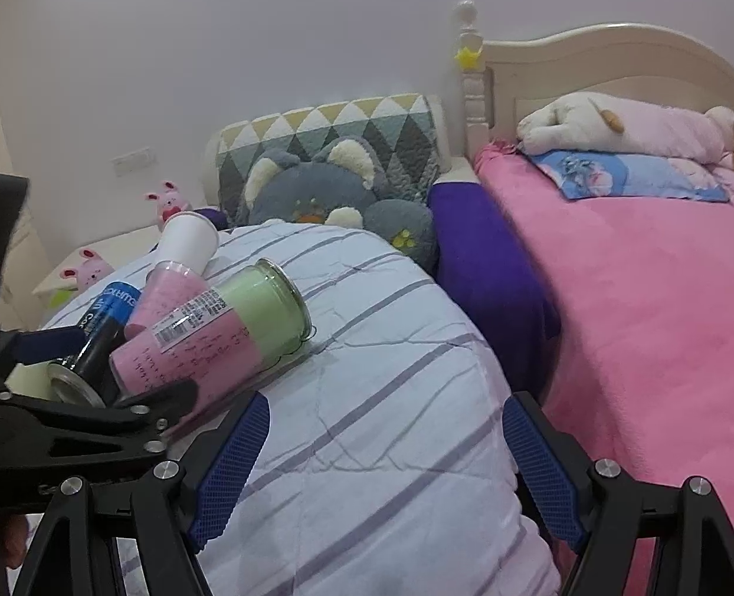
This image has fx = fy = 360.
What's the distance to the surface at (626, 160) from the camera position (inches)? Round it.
Approximately 30 in.
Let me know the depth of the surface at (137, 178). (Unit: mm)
Approximately 1217 mm.
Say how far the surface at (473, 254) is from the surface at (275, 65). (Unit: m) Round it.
Approximately 0.90 m.
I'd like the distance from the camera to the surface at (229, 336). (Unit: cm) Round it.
Approximately 21 cm.
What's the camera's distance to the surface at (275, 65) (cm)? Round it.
Approximately 97 cm.
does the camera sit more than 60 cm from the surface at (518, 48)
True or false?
True.
